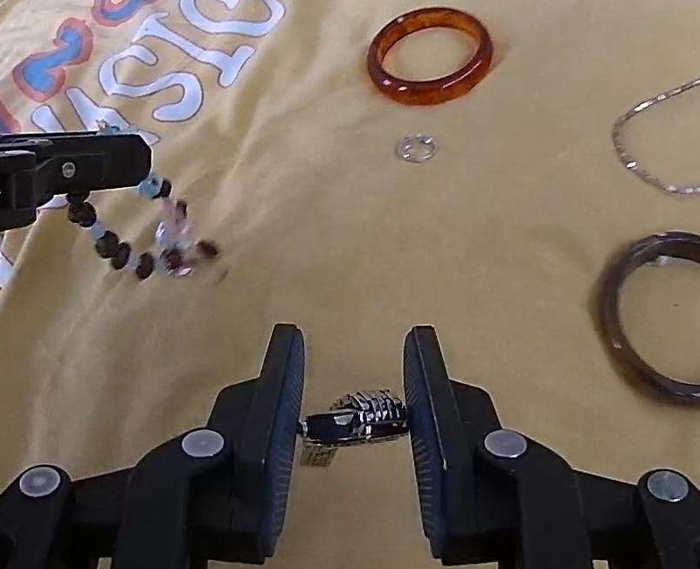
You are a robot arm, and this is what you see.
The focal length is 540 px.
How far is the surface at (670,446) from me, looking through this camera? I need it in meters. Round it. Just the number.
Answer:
0.16
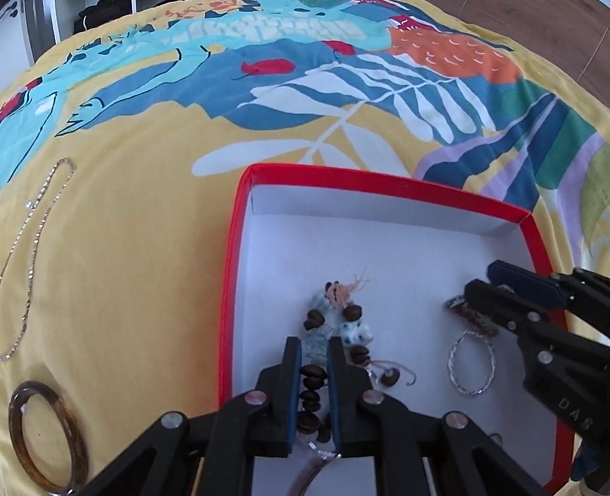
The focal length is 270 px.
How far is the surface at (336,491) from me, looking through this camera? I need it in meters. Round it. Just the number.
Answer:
0.09
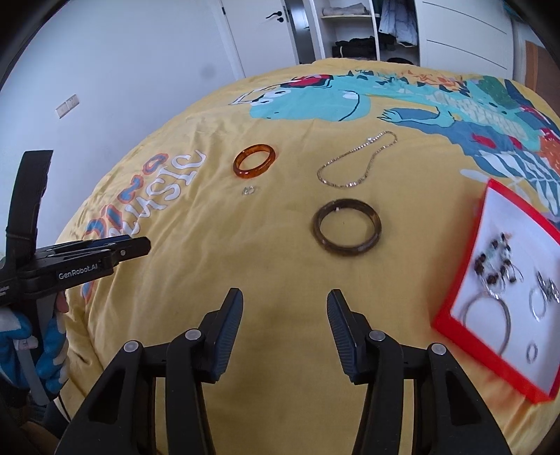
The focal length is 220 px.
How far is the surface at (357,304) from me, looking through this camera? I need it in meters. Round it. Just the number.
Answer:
0.17
